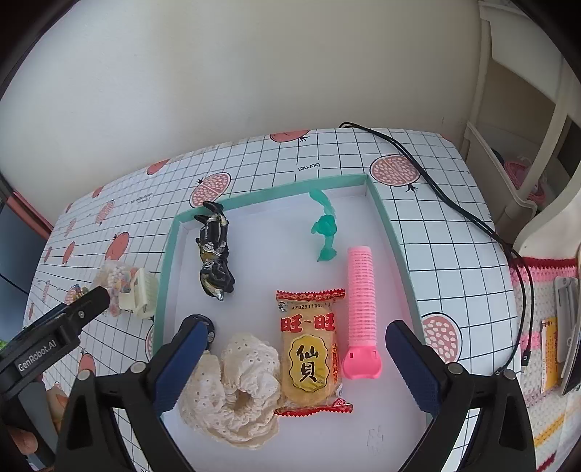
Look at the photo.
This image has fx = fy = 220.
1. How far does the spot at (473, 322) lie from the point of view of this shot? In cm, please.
around 15.2 centimetres
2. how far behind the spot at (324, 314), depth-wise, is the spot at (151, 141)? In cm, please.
around 26.1 centimetres
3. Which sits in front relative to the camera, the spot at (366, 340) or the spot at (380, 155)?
the spot at (366, 340)
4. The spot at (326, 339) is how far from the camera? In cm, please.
around 15.3 centimetres
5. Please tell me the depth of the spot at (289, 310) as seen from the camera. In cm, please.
around 16.9 centimetres
